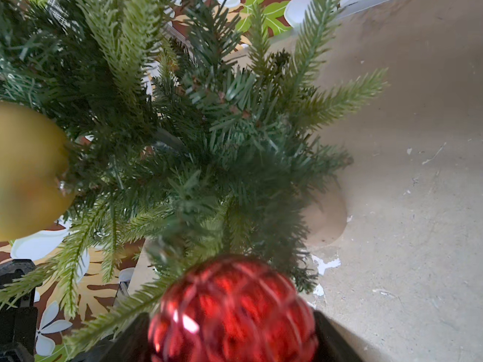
**Question:** what depth is the faceted red ornament at
**Answer:** 6.6 cm

**Question:** How far left/right must the TCP travel to sit in line with the faceted red ornament?
**Answer:** right: 0.1 cm

